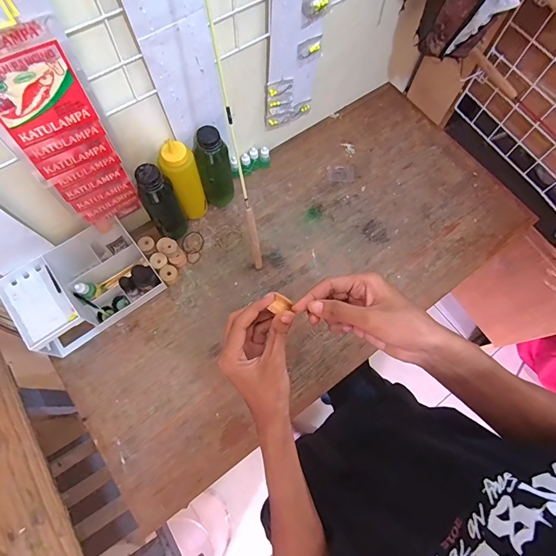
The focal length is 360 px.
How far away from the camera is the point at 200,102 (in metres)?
0.591

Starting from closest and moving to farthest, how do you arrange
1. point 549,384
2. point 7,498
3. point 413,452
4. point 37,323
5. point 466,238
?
1. point 413,452
2. point 7,498
3. point 37,323
4. point 466,238
5. point 549,384

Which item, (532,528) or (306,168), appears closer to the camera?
(532,528)

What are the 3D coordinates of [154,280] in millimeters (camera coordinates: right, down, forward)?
(-233, 5, 680)

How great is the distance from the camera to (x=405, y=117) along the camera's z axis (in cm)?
88.5

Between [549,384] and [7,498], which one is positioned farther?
[549,384]

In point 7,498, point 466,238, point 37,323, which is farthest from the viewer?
point 466,238

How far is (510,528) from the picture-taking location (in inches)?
9.46

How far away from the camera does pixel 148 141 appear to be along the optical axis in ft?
2.009

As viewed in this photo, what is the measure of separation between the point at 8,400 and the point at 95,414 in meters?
0.132

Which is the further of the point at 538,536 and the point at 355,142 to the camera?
the point at 355,142

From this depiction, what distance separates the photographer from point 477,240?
783 millimetres

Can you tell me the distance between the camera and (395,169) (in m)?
0.828

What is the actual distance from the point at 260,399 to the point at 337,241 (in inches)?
18.65

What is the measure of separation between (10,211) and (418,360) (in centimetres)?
60.3

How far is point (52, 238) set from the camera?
2.045 feet

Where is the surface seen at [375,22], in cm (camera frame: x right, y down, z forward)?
(19.1, -50.1, 70.7)

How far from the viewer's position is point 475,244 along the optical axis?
78.2cm

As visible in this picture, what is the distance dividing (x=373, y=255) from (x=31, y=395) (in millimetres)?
717

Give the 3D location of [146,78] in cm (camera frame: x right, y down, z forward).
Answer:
(-18.3, -27.7, 50.1)

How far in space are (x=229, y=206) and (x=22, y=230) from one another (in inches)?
14.86

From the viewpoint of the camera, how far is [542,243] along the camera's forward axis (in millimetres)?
882

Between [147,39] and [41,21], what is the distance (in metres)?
0.121
